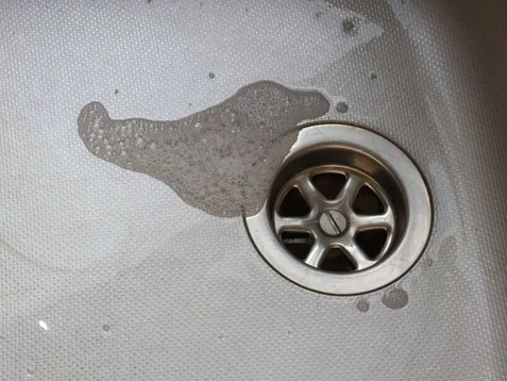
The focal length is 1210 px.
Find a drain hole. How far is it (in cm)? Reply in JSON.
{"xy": [337, 262], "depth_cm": 46.6}
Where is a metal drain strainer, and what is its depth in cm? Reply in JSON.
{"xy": [343, 212], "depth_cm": 46.5}
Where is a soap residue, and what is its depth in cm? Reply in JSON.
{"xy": [209, 145], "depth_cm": 46.1}
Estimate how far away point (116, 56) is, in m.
0.47
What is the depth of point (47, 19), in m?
0.47
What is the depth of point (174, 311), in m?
0.44
